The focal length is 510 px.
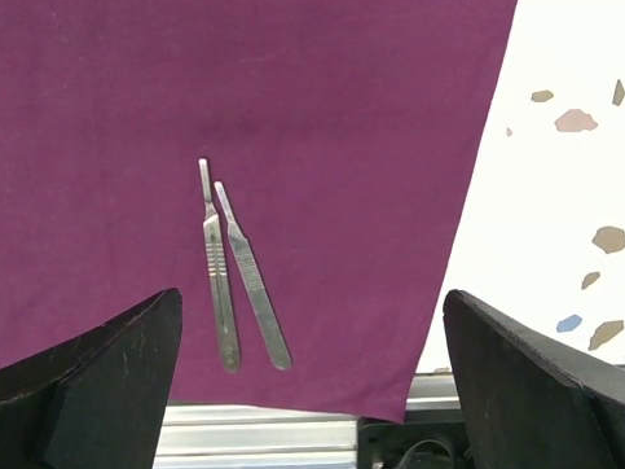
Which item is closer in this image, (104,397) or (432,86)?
(104,397)

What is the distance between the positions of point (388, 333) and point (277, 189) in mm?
111

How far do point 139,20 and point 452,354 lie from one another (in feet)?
0.60

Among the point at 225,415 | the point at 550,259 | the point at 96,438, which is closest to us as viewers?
the point at 96,438

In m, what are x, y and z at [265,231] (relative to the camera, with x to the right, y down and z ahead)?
(-0.024, -0.002, 0.266)

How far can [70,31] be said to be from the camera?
219mm

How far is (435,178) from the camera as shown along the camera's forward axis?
0.832ft

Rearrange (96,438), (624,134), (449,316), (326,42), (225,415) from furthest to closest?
(225,415) → (624,134) → (326,42) → (449,316) → (96,438)

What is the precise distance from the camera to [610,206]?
0.869 feet

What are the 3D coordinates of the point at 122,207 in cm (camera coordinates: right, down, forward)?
(-9.7, -1.3, 25.9)

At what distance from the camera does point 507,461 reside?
0.10 meters

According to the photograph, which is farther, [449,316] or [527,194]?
[527,194]

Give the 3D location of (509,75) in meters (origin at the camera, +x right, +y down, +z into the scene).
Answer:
(0.090, -0.073, 0.232)

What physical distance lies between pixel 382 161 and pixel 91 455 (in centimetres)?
19.1

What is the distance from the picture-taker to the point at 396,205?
0.854 feet

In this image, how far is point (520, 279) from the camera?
0.28 m

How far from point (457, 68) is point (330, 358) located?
17.7 centimetres

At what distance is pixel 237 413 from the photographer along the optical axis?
32.9cm

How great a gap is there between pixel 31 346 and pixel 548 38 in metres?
0.32

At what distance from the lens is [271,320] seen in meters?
0.29

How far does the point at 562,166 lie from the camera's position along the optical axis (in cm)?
25.3

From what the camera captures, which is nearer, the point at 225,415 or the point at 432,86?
the point at 432,86

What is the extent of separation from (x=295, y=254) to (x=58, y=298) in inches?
5.36
